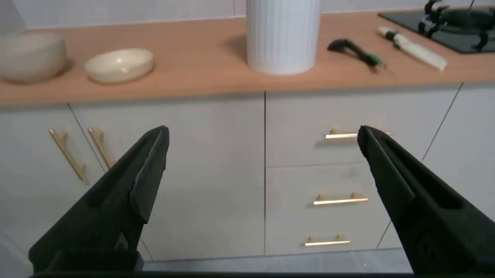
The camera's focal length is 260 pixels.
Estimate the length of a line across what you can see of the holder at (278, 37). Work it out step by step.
Real size ≈ 12.8 cm
Edges: (247, 37), (318, 37)
Size in pixels = 318 − 247 = 71 px
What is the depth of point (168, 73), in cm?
49.4
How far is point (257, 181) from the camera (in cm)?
61.9
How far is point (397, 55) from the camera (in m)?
0.54
